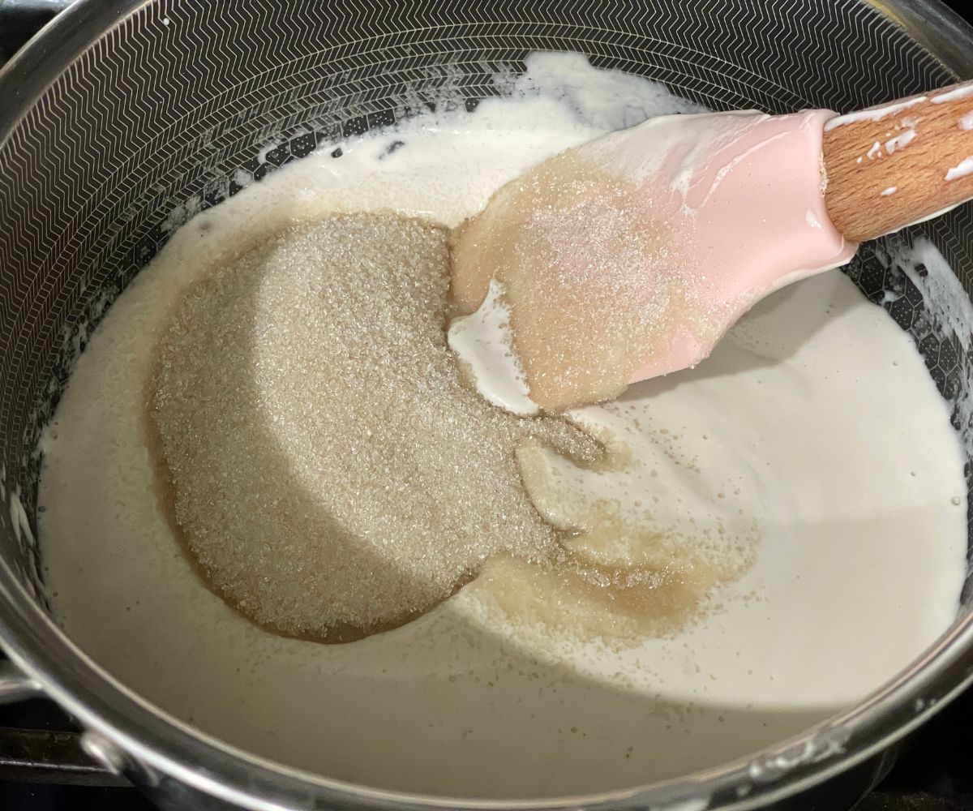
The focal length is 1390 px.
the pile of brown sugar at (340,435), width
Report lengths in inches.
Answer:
3.4 inches
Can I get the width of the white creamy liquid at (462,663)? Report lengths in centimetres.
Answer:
19.6 centimetres
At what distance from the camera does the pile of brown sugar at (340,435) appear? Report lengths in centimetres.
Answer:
29.3 centimetres
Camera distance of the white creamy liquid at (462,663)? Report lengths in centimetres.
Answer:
27.9 centimetres
